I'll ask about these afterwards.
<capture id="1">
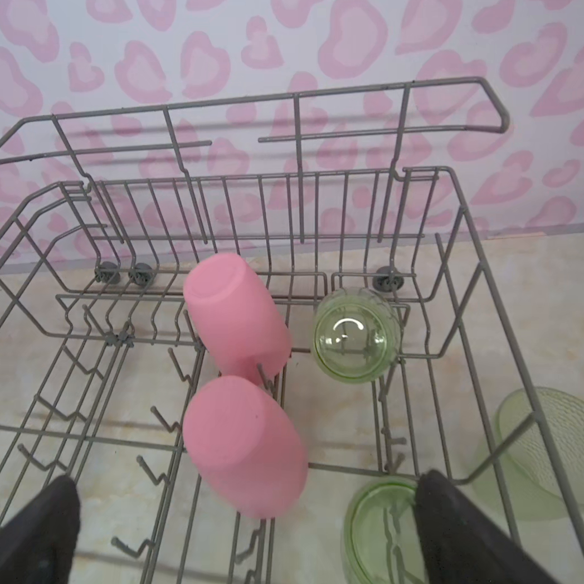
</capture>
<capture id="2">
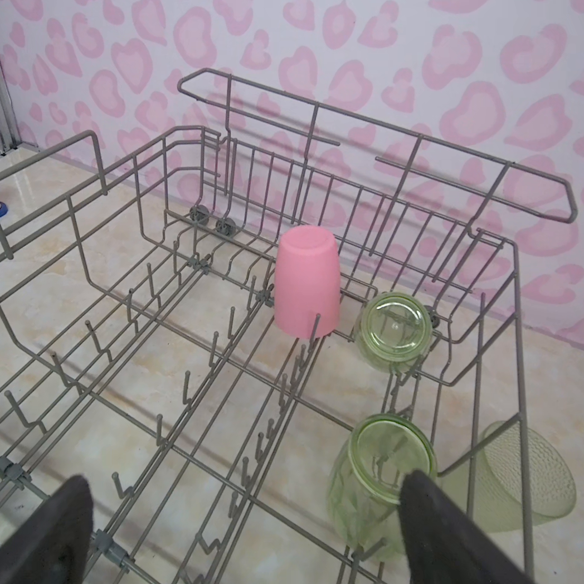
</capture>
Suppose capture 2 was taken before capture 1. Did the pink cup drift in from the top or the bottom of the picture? The top.
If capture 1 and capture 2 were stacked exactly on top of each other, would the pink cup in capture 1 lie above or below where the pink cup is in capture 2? Below.
